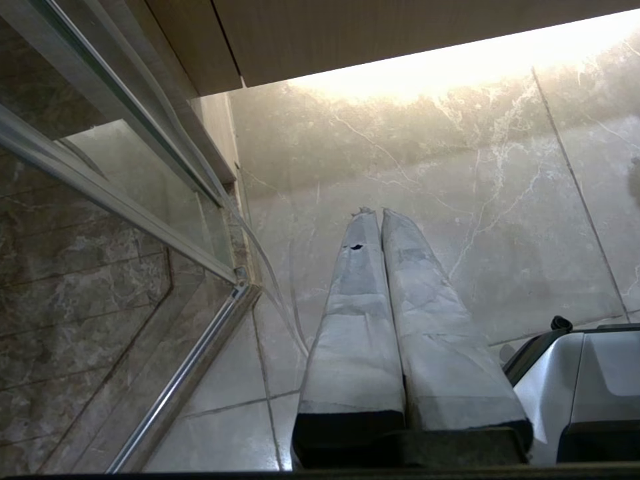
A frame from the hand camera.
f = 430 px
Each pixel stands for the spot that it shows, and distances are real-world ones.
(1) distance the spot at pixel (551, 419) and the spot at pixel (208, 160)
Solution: 52.5 centimeters
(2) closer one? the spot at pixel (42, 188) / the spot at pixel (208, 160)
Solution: the spot at pixel (208, 160)
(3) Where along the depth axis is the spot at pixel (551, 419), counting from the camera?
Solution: 40.7 centimeters
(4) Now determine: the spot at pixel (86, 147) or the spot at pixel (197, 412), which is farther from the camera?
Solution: the spot at pixel (197, 412)
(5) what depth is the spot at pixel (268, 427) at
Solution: 64.3 centimeters
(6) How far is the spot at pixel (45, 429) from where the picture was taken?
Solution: 63.3 centimeters
